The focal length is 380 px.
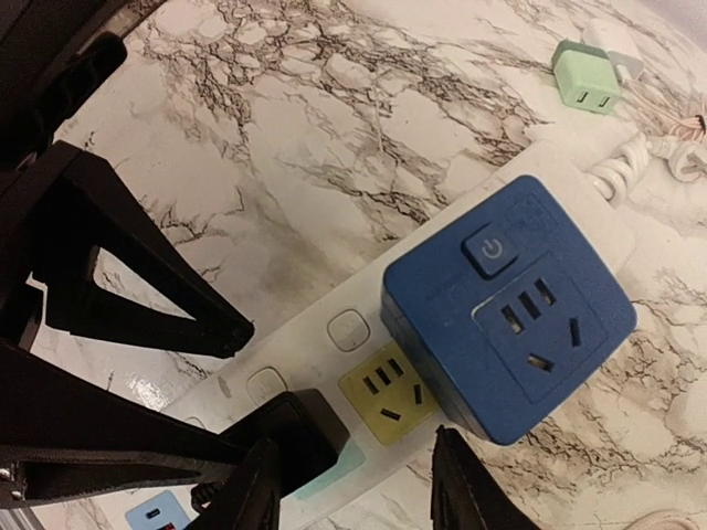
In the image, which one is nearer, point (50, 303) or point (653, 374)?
point (50, 303)

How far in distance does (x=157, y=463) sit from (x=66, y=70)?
80 mm

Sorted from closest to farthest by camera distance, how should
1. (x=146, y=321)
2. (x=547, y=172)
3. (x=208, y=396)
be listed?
1. (x=146, y=321)
2. (x=208, y=396)
3. (x=547, y=172)

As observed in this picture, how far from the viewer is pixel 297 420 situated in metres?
0.100

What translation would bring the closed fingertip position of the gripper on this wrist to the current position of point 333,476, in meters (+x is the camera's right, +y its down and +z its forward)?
(-0.006, 0.034, 0.044)

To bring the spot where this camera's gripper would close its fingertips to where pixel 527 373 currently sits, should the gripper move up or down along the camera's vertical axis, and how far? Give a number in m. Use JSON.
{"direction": "up", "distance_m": 0.023}

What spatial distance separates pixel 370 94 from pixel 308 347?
16.3 cm

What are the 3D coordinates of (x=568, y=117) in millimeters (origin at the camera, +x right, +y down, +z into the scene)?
(151, -98, 215)

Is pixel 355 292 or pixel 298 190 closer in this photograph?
pixel 355 292

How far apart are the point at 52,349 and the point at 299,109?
0.731 ft

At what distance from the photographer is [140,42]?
270 millimetres

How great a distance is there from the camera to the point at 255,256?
0.199 m

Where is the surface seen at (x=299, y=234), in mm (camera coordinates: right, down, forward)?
(-24, -15, 201)

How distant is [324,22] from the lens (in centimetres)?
25.4

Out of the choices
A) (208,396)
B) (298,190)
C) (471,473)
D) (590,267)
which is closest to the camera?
(471,473)

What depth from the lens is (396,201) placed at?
203 millimetres

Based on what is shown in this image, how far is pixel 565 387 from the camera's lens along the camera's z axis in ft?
0.284

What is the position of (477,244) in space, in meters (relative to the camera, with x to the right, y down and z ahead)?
(0.036, -0.005, 0.098)

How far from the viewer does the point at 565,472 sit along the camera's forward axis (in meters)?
0.153

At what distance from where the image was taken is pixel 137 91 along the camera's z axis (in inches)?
9.79

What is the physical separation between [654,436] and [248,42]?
1.249 feet

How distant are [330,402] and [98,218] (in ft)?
0.355

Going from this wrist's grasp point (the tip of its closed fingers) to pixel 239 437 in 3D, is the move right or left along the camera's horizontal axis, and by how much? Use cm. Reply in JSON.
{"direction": "left", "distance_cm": 3.2}

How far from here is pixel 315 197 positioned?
207 millimetres

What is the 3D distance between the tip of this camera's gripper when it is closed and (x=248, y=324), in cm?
5.4

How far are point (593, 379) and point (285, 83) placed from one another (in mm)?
260

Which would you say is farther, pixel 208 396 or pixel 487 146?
pixel 487 146
